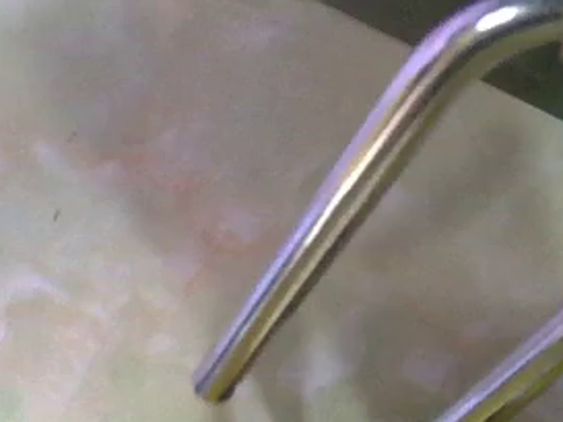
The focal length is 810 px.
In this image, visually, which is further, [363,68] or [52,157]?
[52,157]

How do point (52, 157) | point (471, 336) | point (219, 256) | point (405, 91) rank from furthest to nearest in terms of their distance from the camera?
point (52, 157)
point (219, 256)
point (471, 336)
point (405, 91)

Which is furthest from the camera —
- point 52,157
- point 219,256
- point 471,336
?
point 52,157

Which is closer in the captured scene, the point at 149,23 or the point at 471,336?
the point at 471,336

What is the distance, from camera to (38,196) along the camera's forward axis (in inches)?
5.50

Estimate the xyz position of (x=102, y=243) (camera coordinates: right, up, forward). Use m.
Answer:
(-0.029, -0.005, 0.131)

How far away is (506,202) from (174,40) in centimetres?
6.3

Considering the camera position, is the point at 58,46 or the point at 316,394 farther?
the point at 58,46

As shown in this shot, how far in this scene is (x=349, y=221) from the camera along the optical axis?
0.235ft

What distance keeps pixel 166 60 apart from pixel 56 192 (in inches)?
1.14

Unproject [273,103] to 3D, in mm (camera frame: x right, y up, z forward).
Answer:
(-1, 16, 122)

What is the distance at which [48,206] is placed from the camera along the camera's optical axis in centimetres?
13.8

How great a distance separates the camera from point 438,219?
10.5 cm

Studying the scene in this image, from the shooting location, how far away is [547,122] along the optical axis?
10.2cm

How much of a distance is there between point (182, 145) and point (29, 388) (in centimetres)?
4.6

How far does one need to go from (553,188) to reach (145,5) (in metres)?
0.077

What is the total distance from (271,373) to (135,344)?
24mm

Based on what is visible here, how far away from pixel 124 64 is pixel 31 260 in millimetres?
36

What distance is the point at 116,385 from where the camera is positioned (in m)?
0.122

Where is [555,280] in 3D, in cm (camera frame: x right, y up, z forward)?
(3.4, -0.9, 9.6)

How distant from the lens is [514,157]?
0.102 meters

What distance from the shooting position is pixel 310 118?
0.118m

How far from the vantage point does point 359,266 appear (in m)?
0.109
